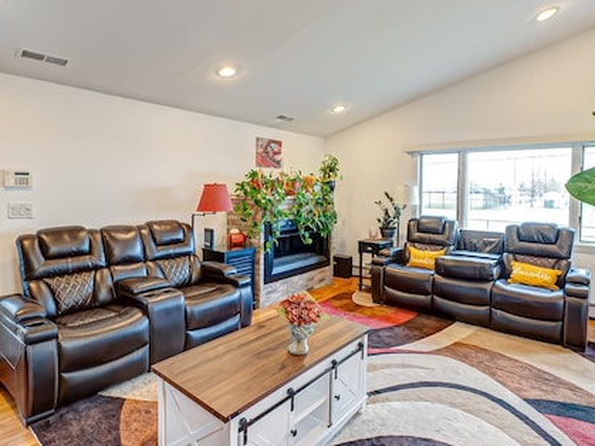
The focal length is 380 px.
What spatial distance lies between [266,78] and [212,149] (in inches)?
46.9

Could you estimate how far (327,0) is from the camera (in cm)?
281

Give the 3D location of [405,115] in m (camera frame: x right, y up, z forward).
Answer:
(1.59, 1.61, 5.60)

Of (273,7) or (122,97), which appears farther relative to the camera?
(122,97)

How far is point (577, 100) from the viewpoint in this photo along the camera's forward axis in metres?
4.35

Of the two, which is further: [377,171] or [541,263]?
[377,171]

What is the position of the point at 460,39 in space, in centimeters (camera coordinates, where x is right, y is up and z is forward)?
(167, 190, 385)

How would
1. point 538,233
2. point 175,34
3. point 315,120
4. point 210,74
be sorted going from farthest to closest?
point 315,120
point 538,233
point 210,74
point 175,34

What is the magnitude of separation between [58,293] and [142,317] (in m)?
0.72

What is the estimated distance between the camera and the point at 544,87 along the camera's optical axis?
4.53 metres

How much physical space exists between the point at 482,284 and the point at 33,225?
169 inches

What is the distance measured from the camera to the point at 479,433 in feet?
7.68

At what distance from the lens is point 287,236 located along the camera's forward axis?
5306mm

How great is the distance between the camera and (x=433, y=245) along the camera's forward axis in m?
4.87

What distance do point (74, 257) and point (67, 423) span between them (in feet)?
4.18

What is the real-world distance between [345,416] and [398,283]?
7.98ft

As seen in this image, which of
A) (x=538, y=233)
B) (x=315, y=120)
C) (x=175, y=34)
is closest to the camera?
(x=175, y=34)

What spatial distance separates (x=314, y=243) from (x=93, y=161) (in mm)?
3311

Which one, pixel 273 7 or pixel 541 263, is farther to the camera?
pixel 541 263

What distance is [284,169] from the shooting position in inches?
224

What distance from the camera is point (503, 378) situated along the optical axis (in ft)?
9.85

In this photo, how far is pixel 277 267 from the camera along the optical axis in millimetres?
4973

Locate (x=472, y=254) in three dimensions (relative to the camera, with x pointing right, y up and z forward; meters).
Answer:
(2.03, -0.36, 4.53)
